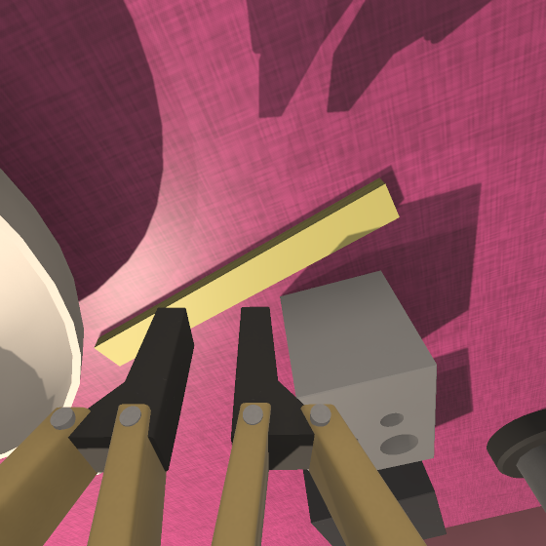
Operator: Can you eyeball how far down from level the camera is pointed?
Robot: 54 deg.
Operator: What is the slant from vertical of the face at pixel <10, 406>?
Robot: 25 deg.
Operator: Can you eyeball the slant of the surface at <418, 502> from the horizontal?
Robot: 0 deg.
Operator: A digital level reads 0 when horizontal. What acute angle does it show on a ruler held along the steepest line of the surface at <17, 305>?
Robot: 34 deg.
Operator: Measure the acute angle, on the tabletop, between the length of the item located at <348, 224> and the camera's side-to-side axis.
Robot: 31 deg.
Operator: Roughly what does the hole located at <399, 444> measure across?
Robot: 2.0 cm.
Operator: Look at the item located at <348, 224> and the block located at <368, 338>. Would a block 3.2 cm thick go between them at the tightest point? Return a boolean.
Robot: False
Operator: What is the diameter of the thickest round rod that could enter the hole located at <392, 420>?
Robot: 1.1 cm.
